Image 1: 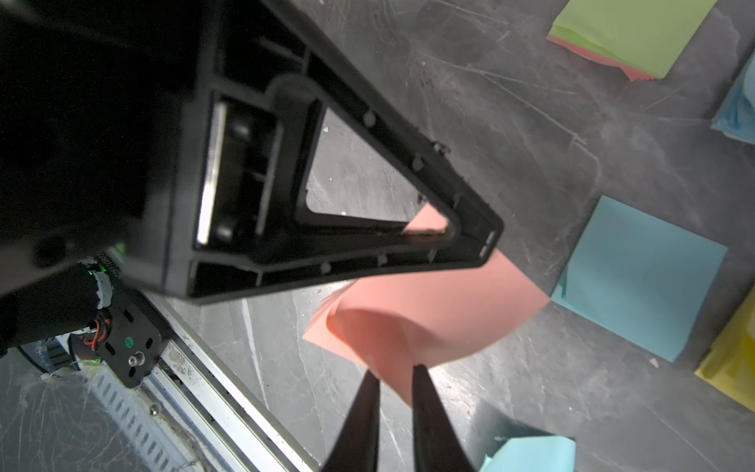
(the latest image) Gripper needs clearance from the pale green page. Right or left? left
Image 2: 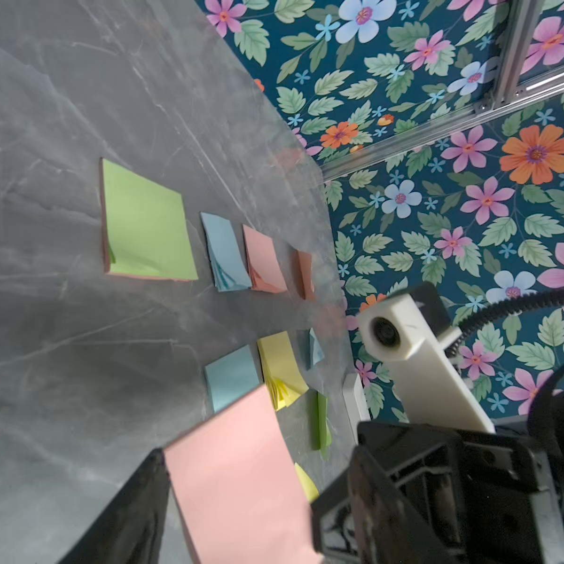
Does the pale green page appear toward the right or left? left
